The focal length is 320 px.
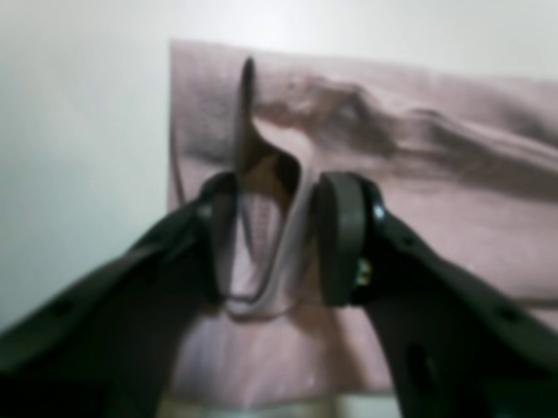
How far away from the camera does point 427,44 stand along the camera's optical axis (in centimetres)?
12.4

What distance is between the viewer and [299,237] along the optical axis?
112 millimetres

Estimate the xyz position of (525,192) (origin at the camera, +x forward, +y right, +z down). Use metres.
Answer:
(0.127, 0.101, -0.007)

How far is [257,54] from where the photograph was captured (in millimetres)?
114

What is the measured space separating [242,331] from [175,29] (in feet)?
0.361

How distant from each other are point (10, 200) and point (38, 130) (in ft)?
0.085

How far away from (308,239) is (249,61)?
0.220ft

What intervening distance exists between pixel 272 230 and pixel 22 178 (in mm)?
88

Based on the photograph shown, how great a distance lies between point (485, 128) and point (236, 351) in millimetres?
128

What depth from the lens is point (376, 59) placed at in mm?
122

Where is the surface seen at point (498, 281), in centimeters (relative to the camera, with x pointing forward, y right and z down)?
(12.4, 8.7, 2.9)

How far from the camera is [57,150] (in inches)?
4.34

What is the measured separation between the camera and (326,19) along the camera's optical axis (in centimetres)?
12.0

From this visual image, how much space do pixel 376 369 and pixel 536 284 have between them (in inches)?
2.94

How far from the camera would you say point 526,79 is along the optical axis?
0.128 m

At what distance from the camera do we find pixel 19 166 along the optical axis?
10.9cm

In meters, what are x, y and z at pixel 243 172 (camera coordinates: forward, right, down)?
(0.113, -0.013, -0.013)

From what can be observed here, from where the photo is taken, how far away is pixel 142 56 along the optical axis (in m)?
0.112
